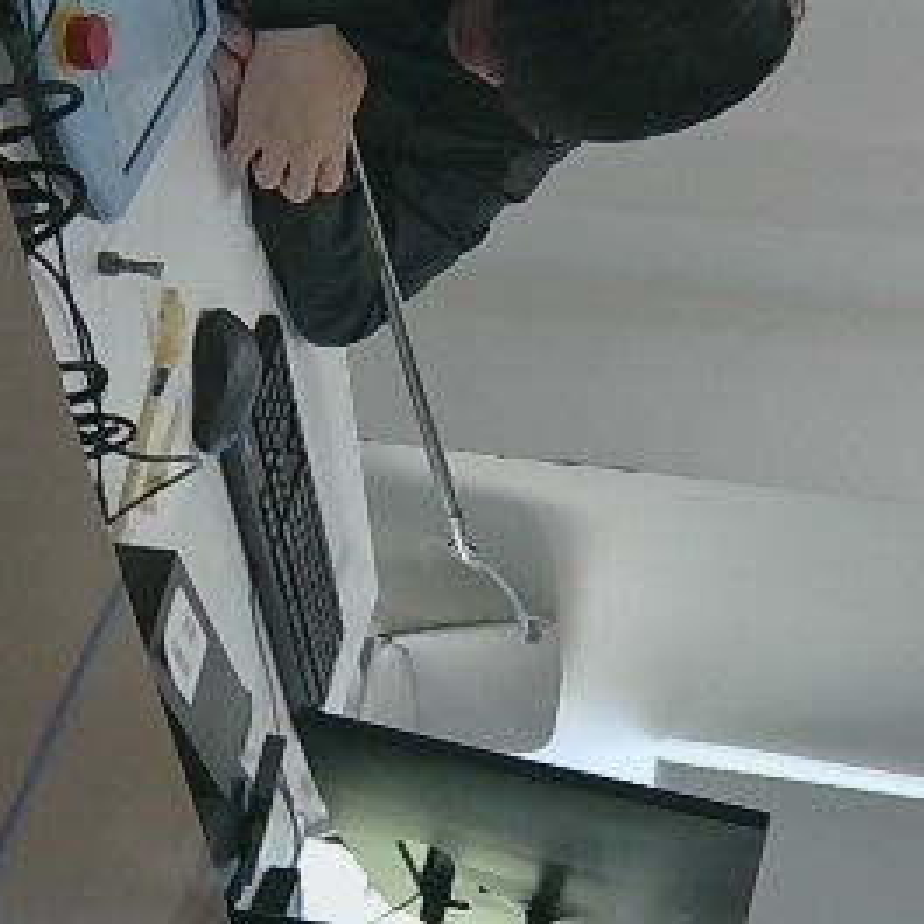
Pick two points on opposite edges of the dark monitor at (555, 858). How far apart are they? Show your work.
True size ≈ 31.2 cm
Edge pixels: (328, 807), (748, 902)
Size in the image = sqrt((748 - 328)^2 + (902 - 807)^2) = 431 px
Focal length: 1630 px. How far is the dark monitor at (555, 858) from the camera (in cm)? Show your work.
Distance from the camera = focal length * true size / size in the image = 1630 * 31.2 / 431 = 118.0 cm
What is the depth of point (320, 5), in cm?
112.6
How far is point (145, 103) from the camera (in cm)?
99.0
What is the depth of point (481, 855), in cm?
121.7
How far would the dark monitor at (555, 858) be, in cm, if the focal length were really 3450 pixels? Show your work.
Distance from the camera = focal length * true size / size in the image = 3450 * 31.2 / 431 = 249.7 cm
